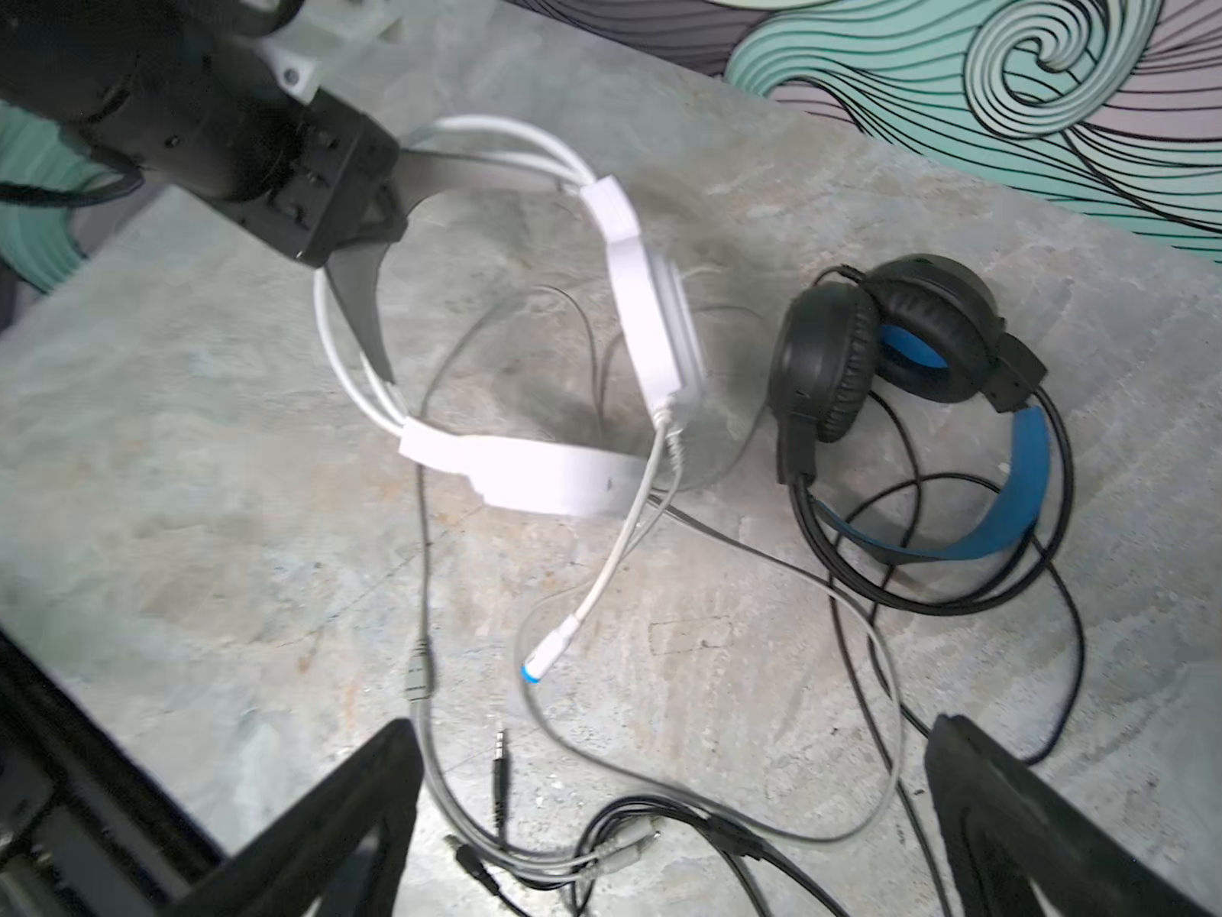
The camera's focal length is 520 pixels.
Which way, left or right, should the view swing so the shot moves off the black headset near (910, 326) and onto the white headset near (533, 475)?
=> Left.
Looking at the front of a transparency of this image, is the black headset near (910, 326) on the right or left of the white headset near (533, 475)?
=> Right.
